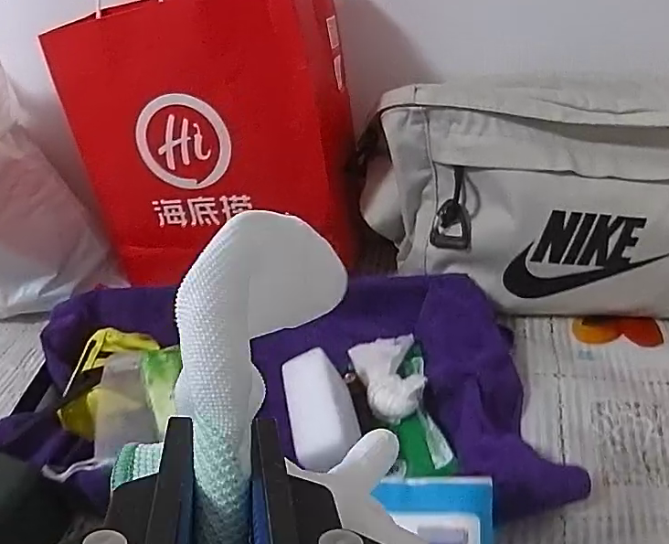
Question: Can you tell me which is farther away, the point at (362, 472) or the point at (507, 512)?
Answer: the point at (507, 512)

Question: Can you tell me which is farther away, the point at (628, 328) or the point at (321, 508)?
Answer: the point at (628, 328)

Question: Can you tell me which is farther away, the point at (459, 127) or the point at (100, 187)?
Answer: the point at (100, 187)

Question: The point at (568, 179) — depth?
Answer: 15.6 in

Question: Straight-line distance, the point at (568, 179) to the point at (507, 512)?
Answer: 9.5 in

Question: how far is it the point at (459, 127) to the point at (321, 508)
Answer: 14.3 in

